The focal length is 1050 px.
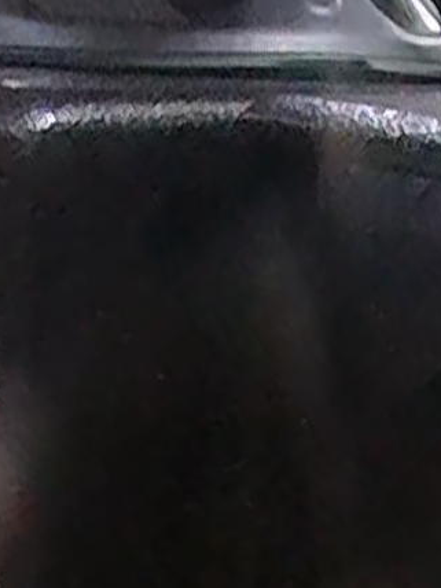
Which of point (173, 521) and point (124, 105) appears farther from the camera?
point (173, 521)

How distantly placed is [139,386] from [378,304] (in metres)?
0.090

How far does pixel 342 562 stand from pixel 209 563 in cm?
5.0

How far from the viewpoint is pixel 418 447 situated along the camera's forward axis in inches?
15.13

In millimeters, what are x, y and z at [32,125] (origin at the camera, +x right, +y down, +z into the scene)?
(-57, -51, 326)

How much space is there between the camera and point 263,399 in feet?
1.230

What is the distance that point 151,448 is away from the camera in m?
0.371

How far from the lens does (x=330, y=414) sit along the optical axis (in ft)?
1.246

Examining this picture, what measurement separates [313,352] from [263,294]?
28 mm

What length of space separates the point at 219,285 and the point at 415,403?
86 mm

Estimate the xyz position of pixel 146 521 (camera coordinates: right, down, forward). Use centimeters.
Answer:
(-2.7, 8.2, 37.7)

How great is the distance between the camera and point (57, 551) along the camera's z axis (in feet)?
1.224

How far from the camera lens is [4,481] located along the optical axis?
36.7cm

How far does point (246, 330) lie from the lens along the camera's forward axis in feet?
1.206

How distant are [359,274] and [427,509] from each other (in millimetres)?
94

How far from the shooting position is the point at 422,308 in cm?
37.5

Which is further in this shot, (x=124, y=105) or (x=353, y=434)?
(x=353, y=434)

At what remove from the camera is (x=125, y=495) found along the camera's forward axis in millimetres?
373

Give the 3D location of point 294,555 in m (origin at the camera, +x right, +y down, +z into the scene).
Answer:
(0.028, 0.098, 0.388)

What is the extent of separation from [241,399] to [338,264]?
59 mm
